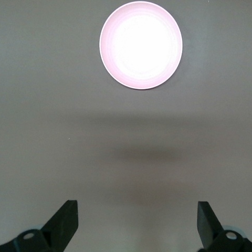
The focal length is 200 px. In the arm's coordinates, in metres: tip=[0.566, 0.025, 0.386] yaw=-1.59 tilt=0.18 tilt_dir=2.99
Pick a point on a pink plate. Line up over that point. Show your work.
Pink plate: at (140, 45)
Spot straight below the gripper: (150, 113)
Error right in the picture ≈ -0.019 m
Error up in the picture ≈ 0.169 m
Picture right, in the arm's axes = (cos(yaw), sin(yaw)) = (cos(-1.59), sin(-1.59)) = (-0.019, -1.000)
Picture up, in the arm's axes = (-sin(yaw), cos(yaw)) = (1.000, -0.019)
Move = error right × picture right + error up × picture up = -0.019 × (-0.019, -1.000) + 0.169 × (1.000, -0.019) = (0.169, 0.016) m
Target = tip + move = (0.566, 0.025) + (0.169, 0.016) = (0.735, 0.041) m
Length of the move = √(0.169² + 0.016²) = 0.170 m
Lined up already (within 0.02 m)? 0.170 ≥ 0.02, so no
